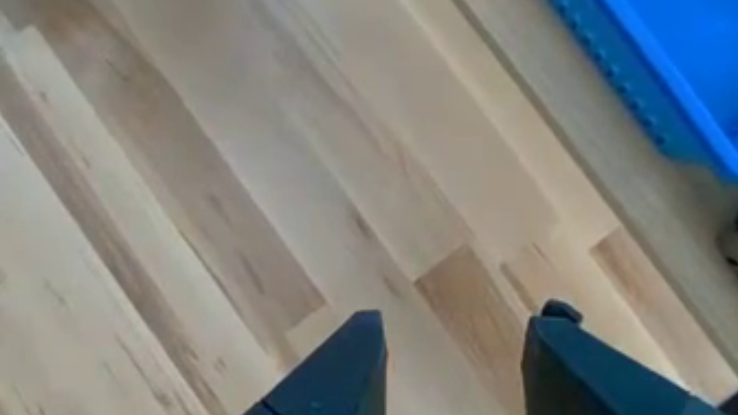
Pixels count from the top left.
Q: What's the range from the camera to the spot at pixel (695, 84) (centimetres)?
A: Looks like 25.3 cm.
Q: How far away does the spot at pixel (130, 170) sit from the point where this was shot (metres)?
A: Maybe 0.400 m.
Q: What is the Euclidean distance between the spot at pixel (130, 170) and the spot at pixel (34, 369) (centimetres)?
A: Approximately 12.0 cm.
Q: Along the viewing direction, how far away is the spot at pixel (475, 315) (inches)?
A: Roughly 15.4 in.
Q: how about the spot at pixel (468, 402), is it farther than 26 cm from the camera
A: Yes.
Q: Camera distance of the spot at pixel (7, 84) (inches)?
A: Its depth is about 16.0 in.
